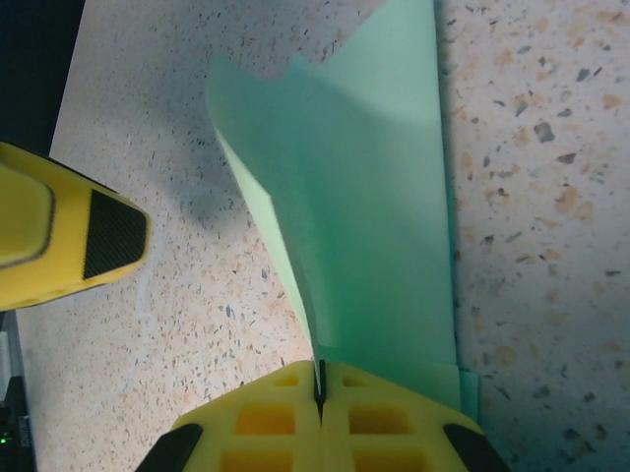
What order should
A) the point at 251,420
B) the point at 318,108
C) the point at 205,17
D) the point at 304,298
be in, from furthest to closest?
the point at 205,17 > the point at 318,108 > the point at 304,298 > the point at 251,420

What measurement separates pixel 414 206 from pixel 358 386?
1.88 inches

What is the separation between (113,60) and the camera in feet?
1.156

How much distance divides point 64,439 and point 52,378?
74 mm

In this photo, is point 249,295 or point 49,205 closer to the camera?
point 49,205

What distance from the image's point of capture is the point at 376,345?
103mm

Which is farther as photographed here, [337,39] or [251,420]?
[337,39]

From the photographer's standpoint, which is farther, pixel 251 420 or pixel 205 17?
pixel 205 17

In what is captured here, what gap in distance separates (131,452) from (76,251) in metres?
0.140

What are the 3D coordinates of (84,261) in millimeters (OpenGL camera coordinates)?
(-73, -7, -120)

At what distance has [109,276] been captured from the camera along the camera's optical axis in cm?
12.5

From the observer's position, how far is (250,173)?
158 mm

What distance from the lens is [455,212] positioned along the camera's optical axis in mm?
93

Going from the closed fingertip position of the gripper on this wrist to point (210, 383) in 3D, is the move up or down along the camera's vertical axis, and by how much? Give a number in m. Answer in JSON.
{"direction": "down", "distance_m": 0.025}

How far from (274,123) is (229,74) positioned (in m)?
0.053

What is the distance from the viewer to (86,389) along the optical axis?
10.73 inches

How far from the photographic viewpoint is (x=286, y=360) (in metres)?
0.128

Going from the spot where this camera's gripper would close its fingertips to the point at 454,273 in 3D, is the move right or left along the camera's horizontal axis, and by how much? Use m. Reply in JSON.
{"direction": "right", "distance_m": 0.031}

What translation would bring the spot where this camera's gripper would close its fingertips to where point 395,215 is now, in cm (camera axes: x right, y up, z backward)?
(2.0, 4.1, -1.1)

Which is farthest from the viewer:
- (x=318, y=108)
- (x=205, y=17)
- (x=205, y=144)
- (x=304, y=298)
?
(x=205, y=17)

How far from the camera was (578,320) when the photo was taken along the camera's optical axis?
0.072 meters

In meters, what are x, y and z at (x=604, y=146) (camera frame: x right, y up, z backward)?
(0.055, 0.018, -0.073)

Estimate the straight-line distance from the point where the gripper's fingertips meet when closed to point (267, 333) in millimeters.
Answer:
48

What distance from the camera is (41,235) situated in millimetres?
79

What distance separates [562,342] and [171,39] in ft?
0.891

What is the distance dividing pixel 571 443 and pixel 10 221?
4.54 inches

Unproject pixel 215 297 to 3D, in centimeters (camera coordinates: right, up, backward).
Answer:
(-4.3, -2.5, -16.5)
